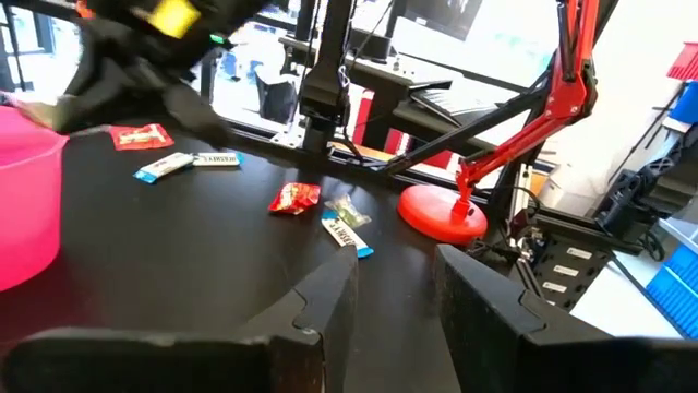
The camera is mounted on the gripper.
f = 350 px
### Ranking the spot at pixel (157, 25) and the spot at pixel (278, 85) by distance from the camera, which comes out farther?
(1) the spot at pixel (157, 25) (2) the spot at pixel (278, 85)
2

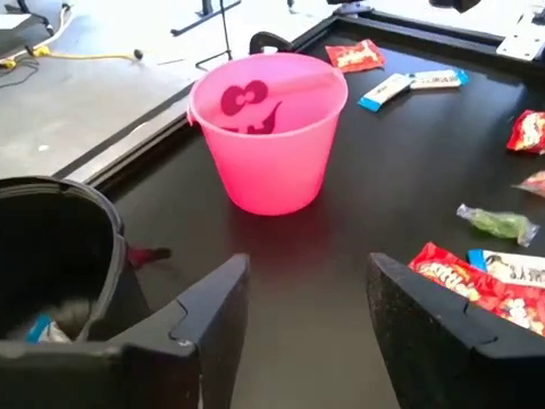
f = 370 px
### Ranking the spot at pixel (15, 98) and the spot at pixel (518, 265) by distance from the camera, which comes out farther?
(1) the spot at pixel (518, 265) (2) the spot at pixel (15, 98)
2

